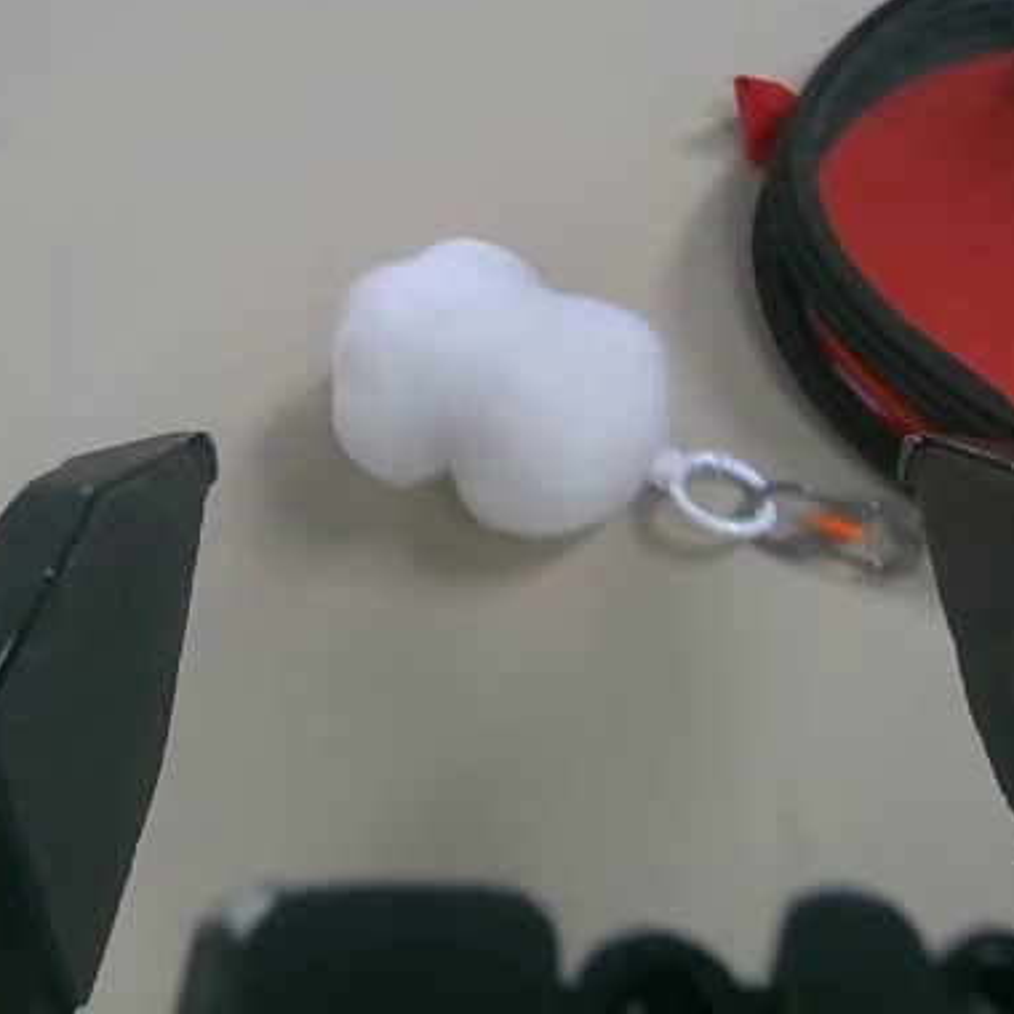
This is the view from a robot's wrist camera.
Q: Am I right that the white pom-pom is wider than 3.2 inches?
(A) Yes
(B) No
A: (B)
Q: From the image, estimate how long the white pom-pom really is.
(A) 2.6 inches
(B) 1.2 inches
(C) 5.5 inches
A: (A)
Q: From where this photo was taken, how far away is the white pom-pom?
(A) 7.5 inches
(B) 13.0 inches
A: (A)
